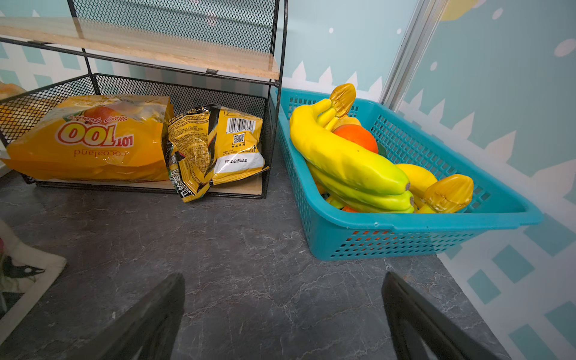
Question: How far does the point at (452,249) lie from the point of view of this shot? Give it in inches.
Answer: 12.1 inches

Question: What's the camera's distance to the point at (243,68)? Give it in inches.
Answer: 8.4 inches

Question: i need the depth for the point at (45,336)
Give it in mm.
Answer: 152 millimeters

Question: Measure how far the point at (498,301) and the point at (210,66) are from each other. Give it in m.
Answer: 0.426 meters

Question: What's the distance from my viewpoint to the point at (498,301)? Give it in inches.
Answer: 9.8 inches

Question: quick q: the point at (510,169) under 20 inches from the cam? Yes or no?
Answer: yes

